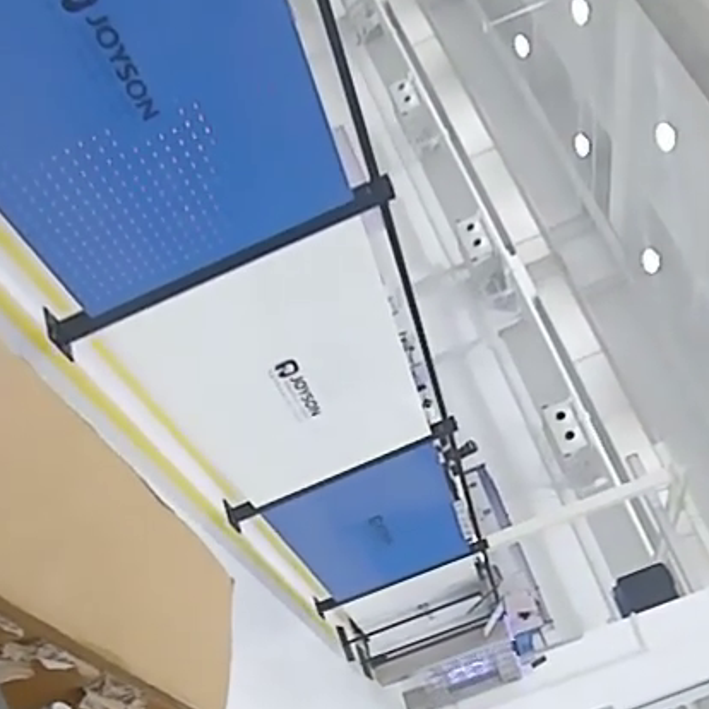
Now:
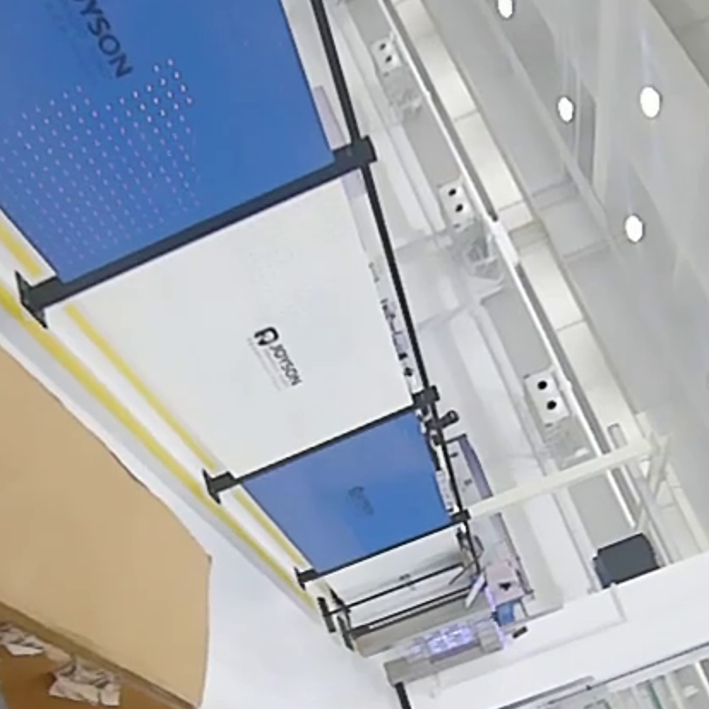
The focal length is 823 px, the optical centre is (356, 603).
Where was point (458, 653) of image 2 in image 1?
[477, 682]
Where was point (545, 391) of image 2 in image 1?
[563, 421]
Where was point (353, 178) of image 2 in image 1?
[372, 215]
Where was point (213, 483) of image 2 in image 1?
[233, 513]
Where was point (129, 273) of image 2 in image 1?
[153, 307]
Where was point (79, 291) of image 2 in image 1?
[105, 326]
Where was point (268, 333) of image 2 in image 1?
[288, 365]
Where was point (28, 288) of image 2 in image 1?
[55, 323]
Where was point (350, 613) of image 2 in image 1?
[368, 642]
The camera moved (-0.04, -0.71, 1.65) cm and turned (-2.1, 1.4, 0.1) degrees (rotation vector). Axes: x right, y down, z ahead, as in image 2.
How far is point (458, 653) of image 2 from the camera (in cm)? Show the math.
Match in image 1: (477, 682)
Lens distortion: small
With the camera's turn undone = (477, 682) rotated by (2.1, -1.4, -0.1) degrees = (456, 651)
Shift in x = 456 - 458 = -2 px, too small to triangulate
Estimated depth: about 616.8 cm
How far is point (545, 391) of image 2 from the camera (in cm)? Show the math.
Match in image 1: (563, 421)
Lens distortion: small
With the camera's turn undone = (563, 421) rotated by (2.1, -1.4, -0.1) degrees = (543, 390)
Shift in x = 543 - 545 = -2 px, too small to triangulate
Estimated depth: about 718.7 cm
